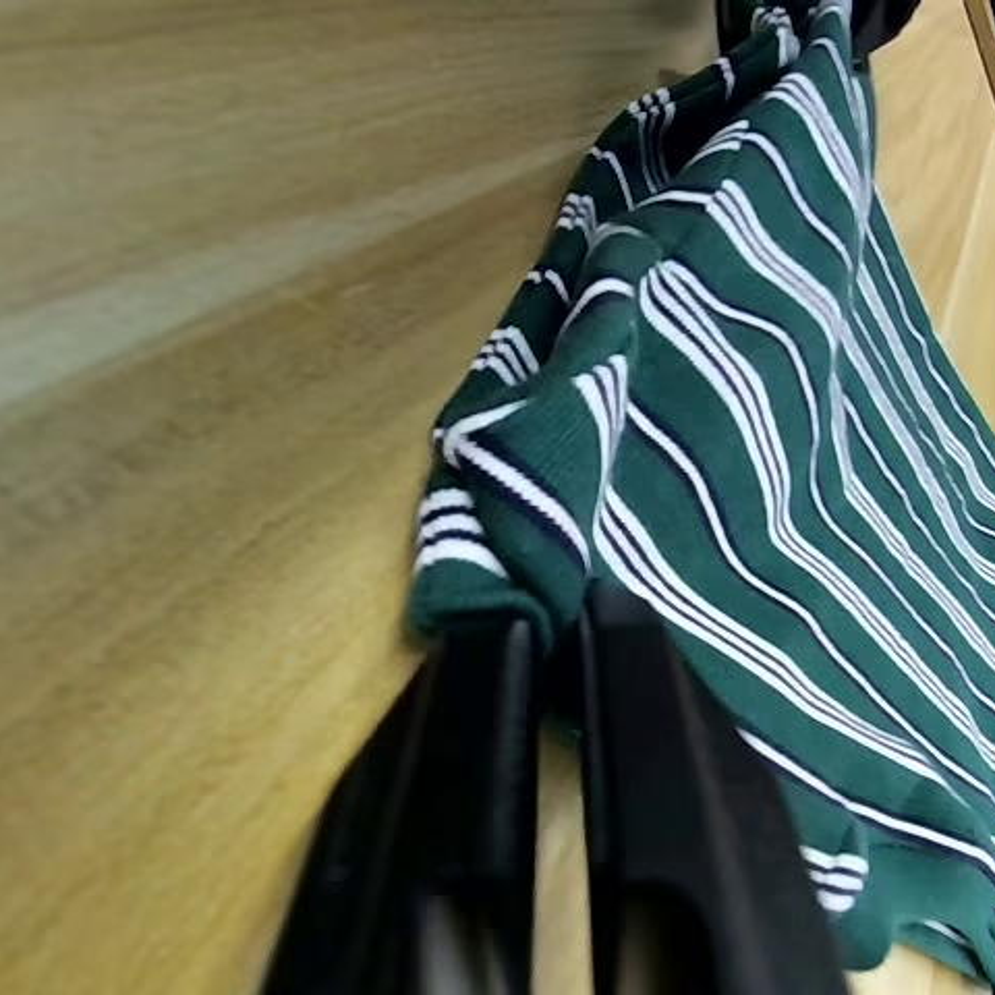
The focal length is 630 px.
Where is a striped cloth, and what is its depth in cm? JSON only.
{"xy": [714, 413], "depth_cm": 12.2}
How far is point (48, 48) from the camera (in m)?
0.069
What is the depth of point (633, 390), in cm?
11.2
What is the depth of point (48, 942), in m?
0.055
